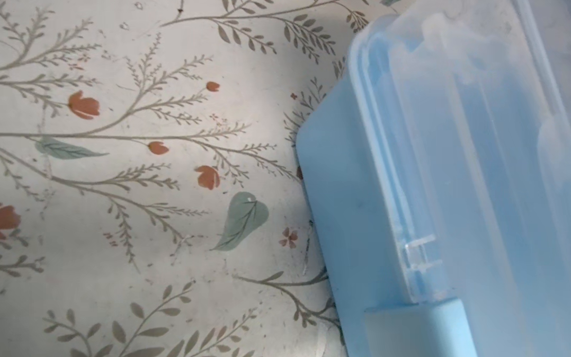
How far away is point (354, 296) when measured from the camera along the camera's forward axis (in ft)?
0.537

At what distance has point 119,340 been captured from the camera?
0.471 feet

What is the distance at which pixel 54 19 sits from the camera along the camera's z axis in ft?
0.582

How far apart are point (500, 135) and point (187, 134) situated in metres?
0.138

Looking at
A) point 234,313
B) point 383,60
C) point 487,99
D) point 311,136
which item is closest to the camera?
point 487,99

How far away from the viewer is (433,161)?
12.7 centimetres

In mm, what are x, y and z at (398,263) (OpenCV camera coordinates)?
(43, 30, 127)

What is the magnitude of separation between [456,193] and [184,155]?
124 millimetres

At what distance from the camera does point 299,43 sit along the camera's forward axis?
0.238 m

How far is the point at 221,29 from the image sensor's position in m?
0.215

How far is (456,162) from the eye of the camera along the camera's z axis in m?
0.122

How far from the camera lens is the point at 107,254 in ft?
0.502

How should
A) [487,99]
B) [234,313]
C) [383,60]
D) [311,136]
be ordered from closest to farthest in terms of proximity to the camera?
[487,99] → [383,60] → [234,313] → [311,136]

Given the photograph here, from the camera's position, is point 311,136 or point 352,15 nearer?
point 311,136

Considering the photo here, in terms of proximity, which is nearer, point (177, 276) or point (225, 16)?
point (177, 276)

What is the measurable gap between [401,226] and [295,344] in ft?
0.273

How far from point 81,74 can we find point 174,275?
90mm

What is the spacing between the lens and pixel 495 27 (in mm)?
118

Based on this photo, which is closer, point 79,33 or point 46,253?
point 46,253

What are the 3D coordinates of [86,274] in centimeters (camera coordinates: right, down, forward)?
(-7.6, 3.6, 14.8)

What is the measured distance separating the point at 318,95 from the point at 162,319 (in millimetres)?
150

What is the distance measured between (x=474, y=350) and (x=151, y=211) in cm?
14.0

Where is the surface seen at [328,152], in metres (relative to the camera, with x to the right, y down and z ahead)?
(0.022, -0.011, 0.175)
